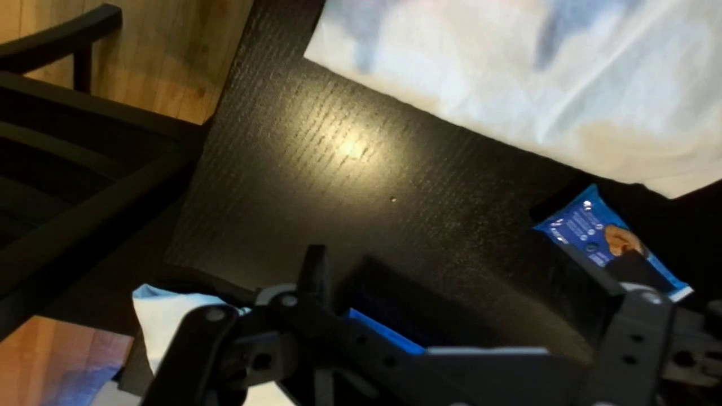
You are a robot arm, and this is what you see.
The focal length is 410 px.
Behind the glare at [350, 148], at a greater camera distance, sits point [254, 247], by 4.8 centimeters.
In this photo, of point [408, 40] and point [342, 247], the one closer to the camera is point [408, 40].
Weighing point [20, 192] against point [692, 234] for camera distance, the nearer is point [692, 234].
From the lens, point [288, 266] is about 33.5 centimeters away.
